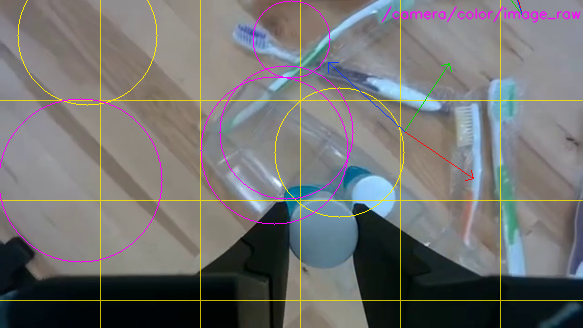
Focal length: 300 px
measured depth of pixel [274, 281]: 0.066 metres.
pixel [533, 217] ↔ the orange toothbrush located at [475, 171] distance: 0.057 metres.
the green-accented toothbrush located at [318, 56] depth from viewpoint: 0.241 metres.
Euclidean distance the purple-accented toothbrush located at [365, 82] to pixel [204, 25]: 0.145 metres.
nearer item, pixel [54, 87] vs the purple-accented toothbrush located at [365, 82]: The purple-accented toothbrush located at [365, 82].
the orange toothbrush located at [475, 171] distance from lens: 0.231 metres.
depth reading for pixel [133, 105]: 0.263 metres.
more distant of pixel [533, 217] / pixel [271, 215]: Pixel [533, 217].
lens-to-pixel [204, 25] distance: 0.252 metres.
